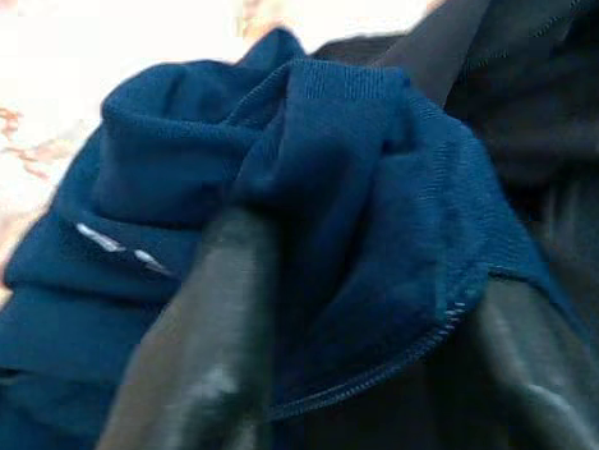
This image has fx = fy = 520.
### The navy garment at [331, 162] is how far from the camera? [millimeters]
76 mm from the camera.

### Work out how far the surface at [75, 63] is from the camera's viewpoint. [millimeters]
Approximately 356 mm.

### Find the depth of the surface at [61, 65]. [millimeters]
It's 359 mm away.

